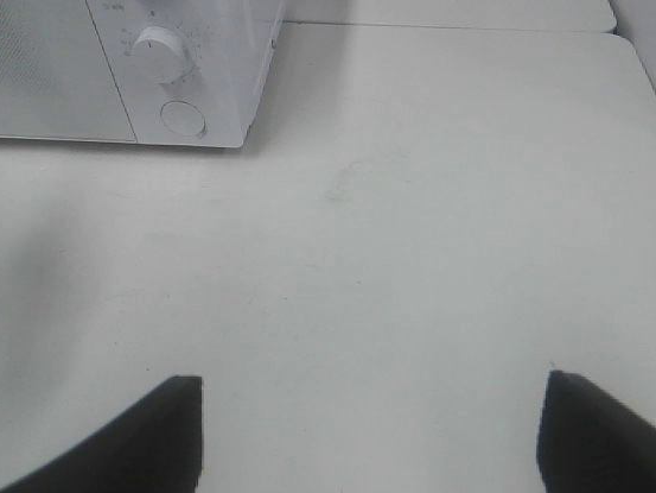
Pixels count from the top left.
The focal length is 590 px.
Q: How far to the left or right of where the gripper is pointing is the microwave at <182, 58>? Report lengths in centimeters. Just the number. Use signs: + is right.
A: -13
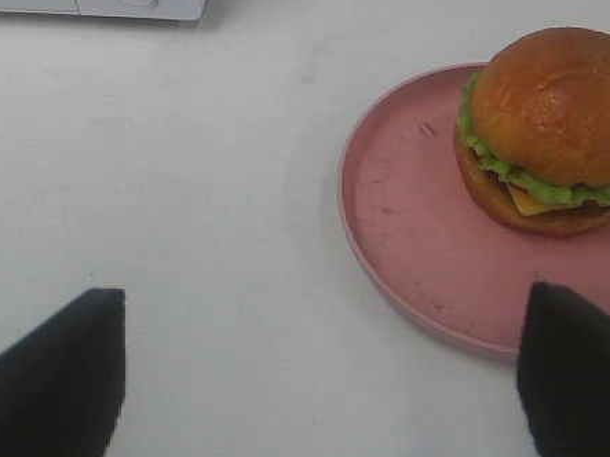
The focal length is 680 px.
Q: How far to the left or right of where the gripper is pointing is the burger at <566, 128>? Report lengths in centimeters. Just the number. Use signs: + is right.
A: +13
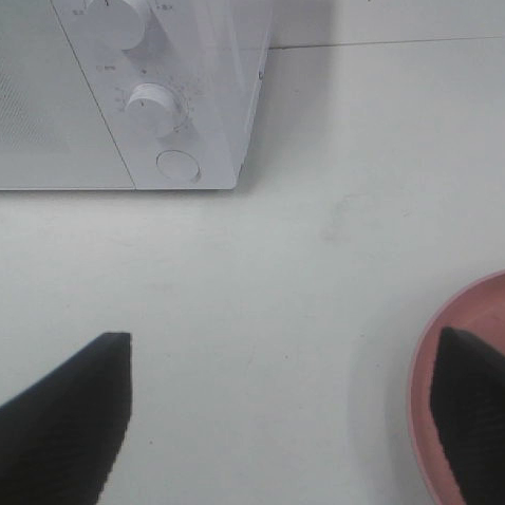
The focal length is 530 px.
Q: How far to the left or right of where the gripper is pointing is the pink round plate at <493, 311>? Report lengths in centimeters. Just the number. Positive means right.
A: +15
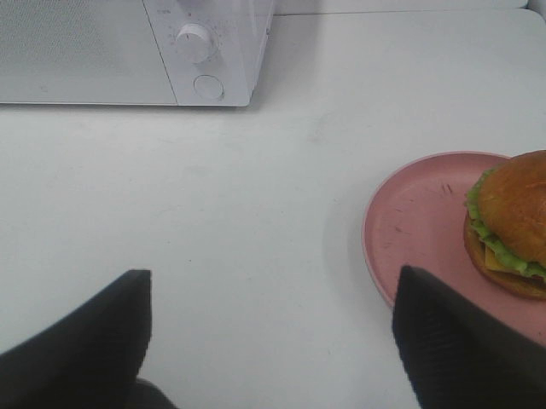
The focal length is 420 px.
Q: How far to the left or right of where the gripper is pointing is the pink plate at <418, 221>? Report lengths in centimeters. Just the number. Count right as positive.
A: +14
